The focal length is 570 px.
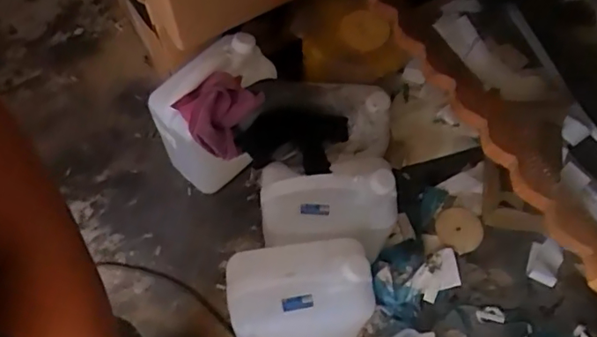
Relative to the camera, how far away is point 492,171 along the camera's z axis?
4.436 feet

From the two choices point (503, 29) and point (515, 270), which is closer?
point (515, 270)

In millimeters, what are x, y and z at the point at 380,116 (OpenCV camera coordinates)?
(157, -98, 1080)

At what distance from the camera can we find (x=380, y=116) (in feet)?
3.54

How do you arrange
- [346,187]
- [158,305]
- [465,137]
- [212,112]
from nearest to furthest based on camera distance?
1. [346,187]
2. [212,112]
3. [158,305]
4. [465,137]

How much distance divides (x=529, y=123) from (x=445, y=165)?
21.7cm

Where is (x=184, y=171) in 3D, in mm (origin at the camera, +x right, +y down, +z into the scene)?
(-249, 7, 1233)

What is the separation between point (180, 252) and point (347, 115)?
0.50 m

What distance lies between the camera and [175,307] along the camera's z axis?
1278 mm

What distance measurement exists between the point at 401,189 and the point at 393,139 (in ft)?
0.42

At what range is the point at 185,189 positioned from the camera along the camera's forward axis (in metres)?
1.24

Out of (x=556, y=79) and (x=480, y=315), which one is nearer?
(x=480, y=315)

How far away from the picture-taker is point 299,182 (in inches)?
40.55

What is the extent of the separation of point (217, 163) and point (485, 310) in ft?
2.19

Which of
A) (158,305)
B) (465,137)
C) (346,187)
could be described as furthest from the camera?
(465,137)

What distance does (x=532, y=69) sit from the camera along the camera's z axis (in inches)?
58.29

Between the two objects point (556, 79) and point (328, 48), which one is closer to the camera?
point (328, 48)

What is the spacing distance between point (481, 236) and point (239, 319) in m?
0.62

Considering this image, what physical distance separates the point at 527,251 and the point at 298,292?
583mm

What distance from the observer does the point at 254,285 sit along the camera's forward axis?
3.154 feet

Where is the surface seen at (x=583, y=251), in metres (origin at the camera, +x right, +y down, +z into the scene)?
(0.223, 0.065, 0.443)

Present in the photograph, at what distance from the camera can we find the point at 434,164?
4.586ft

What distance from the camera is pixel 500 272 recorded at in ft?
4.17
